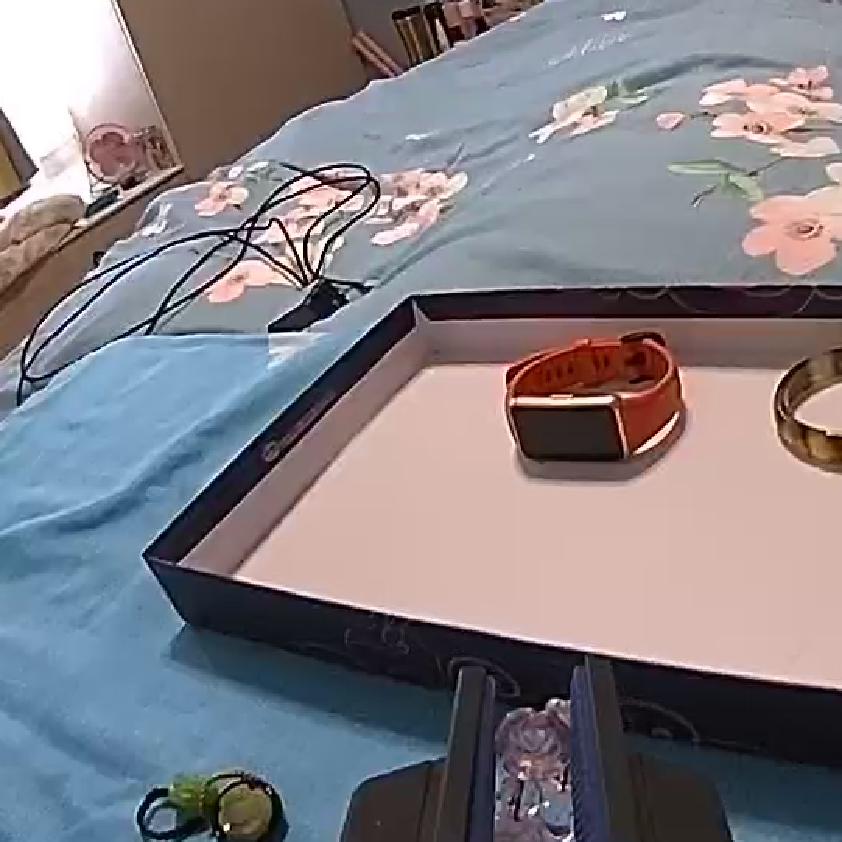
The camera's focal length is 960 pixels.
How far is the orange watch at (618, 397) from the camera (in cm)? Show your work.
Actual size ≈ 6.3 cm
Edges: (506, 412), (680, 390)
Apparent size = √((680 - 506)² + (412 - 390)²) = 175 px
Distance = focal length × actual size / apparent size = 960 × 6.3 / 175 = 34.6 cm
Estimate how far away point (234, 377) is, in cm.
49.9
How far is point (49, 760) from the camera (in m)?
0.29
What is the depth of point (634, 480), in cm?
32.9
